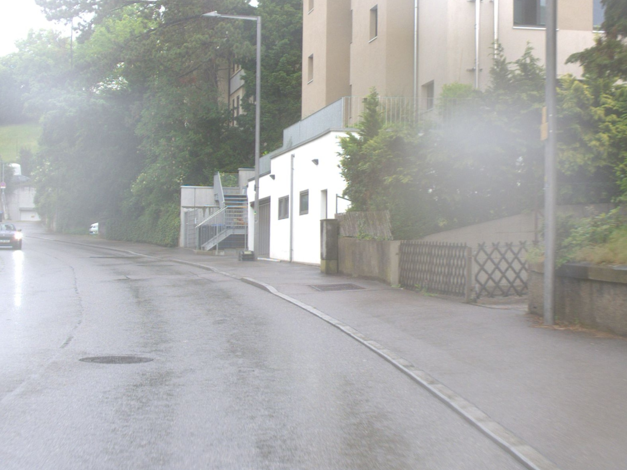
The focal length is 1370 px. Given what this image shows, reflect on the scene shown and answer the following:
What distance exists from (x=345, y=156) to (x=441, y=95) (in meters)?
6.46

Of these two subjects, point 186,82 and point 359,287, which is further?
point 186,82

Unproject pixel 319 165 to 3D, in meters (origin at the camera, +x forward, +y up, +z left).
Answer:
(40.74, 2.04, -0.17)

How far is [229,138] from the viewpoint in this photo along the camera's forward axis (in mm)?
66039

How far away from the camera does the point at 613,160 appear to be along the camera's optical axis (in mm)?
26454

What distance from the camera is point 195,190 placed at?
62.7m

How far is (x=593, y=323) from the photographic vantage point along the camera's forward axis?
16.6 m

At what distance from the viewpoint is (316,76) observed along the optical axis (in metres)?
56.0

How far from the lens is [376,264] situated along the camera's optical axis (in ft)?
98.7

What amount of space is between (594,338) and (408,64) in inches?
1098

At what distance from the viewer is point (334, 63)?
52.6 meters

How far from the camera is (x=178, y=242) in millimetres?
64409

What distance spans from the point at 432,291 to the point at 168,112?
41337 mm

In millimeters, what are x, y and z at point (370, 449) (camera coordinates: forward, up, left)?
(9162, -1427, -381)

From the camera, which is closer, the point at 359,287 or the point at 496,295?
the point at 496,295

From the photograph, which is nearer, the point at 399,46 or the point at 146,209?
the point at 399,46

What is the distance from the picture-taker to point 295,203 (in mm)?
45236

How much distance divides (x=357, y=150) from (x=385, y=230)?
279 cm

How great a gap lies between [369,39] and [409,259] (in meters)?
20.8

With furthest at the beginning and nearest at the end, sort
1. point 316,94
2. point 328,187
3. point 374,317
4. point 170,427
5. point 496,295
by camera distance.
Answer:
point 316,94, point 328,187, point 496,295, point 374,317, point 170,427

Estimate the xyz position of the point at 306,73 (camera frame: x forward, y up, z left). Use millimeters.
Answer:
(63800, 7475, 320)

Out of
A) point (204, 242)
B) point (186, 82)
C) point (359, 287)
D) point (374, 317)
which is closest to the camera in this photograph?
point (374, 317)

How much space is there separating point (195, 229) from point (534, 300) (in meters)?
40.9
